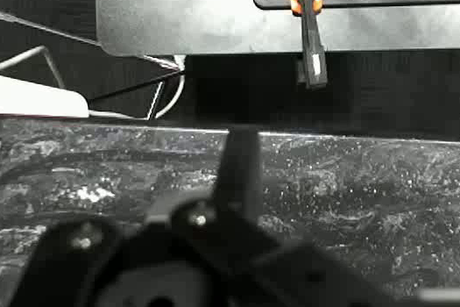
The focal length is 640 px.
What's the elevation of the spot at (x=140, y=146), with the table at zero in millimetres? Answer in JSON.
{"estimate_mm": 0}

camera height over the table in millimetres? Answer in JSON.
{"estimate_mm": 516}

